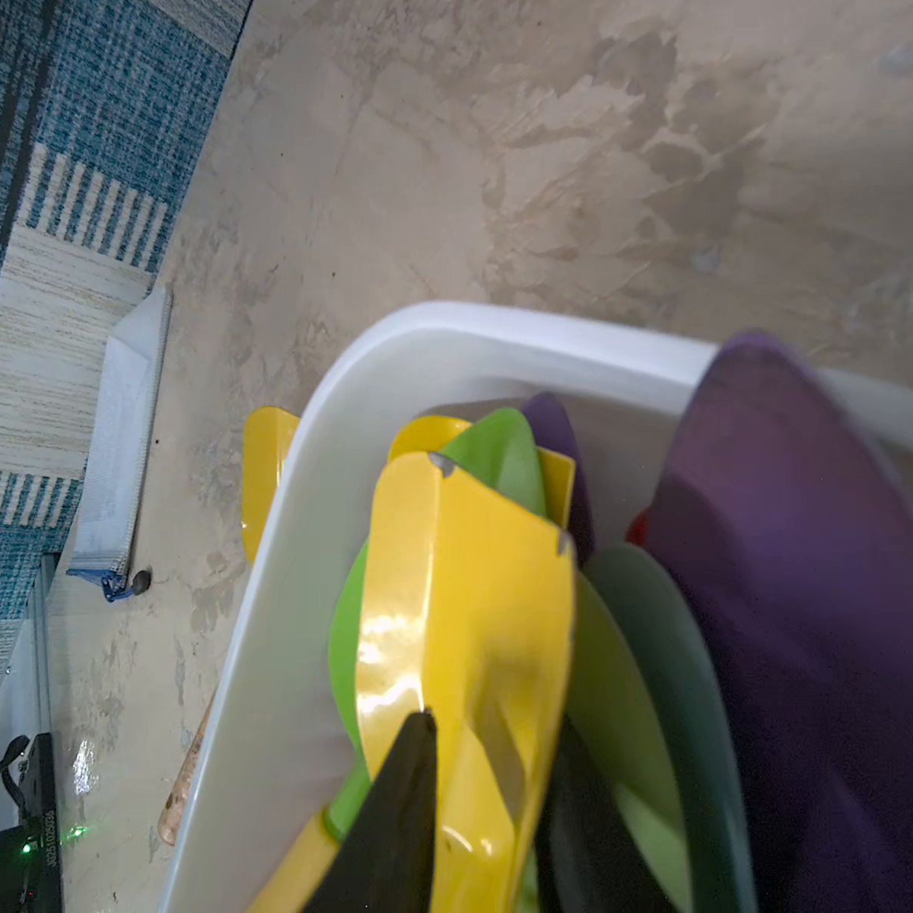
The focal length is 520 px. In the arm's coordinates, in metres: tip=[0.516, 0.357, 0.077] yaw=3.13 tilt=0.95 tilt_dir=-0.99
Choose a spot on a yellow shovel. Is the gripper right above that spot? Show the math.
Yellow shovel: pixel (473, 571)
Going straight down, the gripper lands at: (484, 745)
Error right in the picture ≈ 0.000 m
Error up in the picture ≈ 0.029 m
Picture right, in the arm's axes = (cos(yaw), sin(yaw)) = (cos(3.13), sin(3.13)) = (-1.000, 0.012)
Picture up, in the arm's axes = (-sin(yaw), cos(yaw)) = (-0.012, -1.000)
Move = error right × picture right + error up × picture up = 0.000 × (-1.000, 0.012) + 0.029 × (-0.012, -1.000) = (0.000, -0.029) m
Target = tip + move = (0.516, 0.357) + (0.000, -0.029) = (0.516, 0.328) m
Length of the move = √(0.000² + (-0.029)²) = 0.029 m
Lined up (within 0.02 m)? 0.029 ≥ 0.02, so no
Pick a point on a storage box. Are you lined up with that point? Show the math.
Storage box: pixel (473, 330)
Going straight down, the gripper lands at: (484, 745)
Error right in the picture ≈ 0.007 m (measured parallel to the ground, though from here the point appears left of the landing spot)
Error up in the picture ≈ 0.071 m
Picture right, in the arm's axes = (cos(yaw), sin(yaw)) = (cos(3.13), sin(3.13)) = (-1.000, 0.012)
Picture up, in the arm's axes = (-sin(yaw), cos(yaw)) = (-0.012, -1.000)
Move = error right × picture right + error up × picture up = 0.007 × (-1.000, 0.012) + 0.071 × (-0.012, -1.000) = (-0.008, -0.071) m
Target = tip + move = (0.516, 0.357) + (-0.008, -0.071) = (0.508, 0.286) m
Length of the move = √((-0.008)² + (-0.071)²) = 0.071 m
Lined up (within 0.02 m)? 0.071 ≥ 0.02, so no
